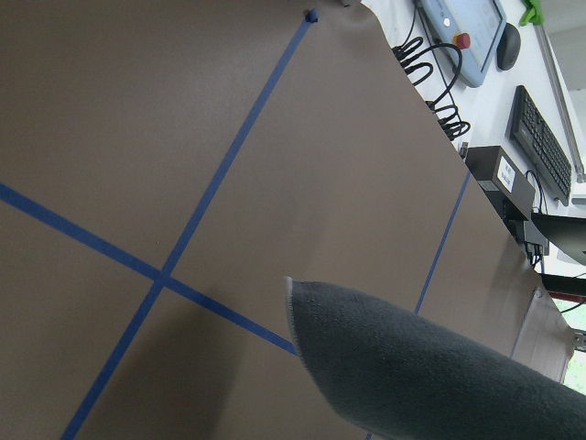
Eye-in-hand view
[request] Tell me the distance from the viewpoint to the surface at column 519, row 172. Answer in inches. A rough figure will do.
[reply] 38 inches.
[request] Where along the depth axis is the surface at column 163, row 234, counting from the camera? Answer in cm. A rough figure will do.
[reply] Depth: 37 centimeters.
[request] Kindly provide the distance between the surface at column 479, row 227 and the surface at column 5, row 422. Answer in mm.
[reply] I'd say 726 millimeters.
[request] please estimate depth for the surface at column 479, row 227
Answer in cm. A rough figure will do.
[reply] Approximately 77 centimeters.
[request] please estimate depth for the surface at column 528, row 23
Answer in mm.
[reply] It's about 1106 millimeters away.
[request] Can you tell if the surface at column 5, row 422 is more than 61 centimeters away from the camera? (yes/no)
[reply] no
